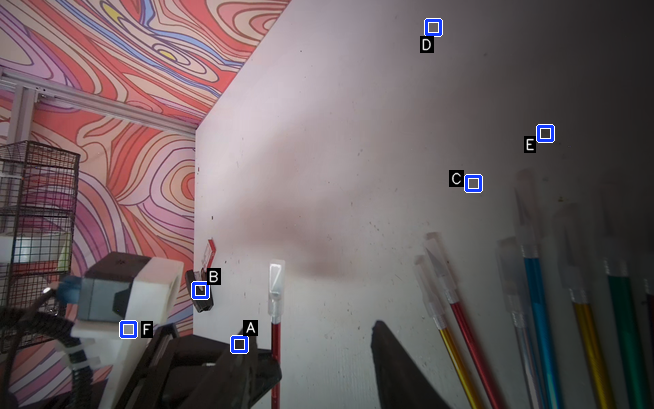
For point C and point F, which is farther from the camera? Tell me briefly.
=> Point C is deeper.
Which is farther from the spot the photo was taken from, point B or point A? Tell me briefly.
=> Point B, by depth.
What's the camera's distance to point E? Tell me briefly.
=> The camera is 159 mm from point E.
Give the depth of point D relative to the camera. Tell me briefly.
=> It's 222 mm away.
